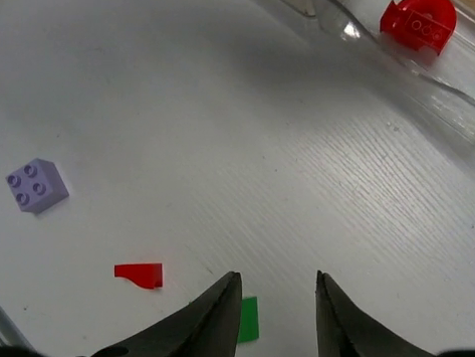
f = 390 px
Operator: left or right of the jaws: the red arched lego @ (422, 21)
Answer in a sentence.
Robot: I'd say right.
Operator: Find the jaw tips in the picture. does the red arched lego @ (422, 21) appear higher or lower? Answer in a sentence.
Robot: In the picture, the red arched lego @ (422, 21) appears higher than the jaw tips.
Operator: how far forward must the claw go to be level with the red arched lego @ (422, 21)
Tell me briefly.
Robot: Approximately 20.4cm.
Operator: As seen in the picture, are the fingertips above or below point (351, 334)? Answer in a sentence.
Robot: In the picture, the fingertips are above point (351, 334).
